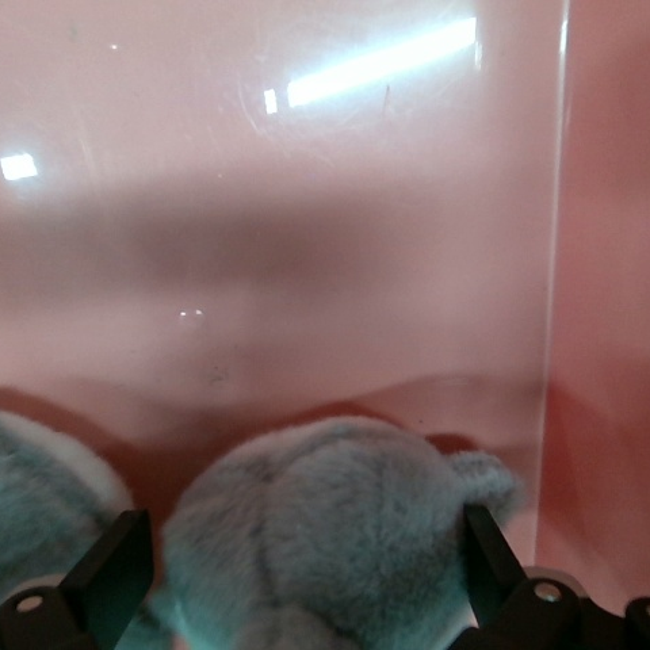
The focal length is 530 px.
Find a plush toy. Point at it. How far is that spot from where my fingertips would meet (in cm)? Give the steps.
Where the fingertips would meet: pixel (305, 517), depth: about 16.4 cm
Plush toy: pixel (317, 540), depth: about 13.1 cm
Ahead = object depth - fingertip depth = 13.1 - 16.4 = -3.3 cm
Right of the fingertips: about 0.5 cm
Down from the fingertips: about -0.6 cm
Distance = sqrt(ahead^2 + right^2 + down^2) = sqrt((-3.3)^2 + 0.5^2 + (-0.6)^2) = 3.4 cm
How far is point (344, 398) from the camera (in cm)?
17.0
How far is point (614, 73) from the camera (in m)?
0.12
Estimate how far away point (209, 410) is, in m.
0.17
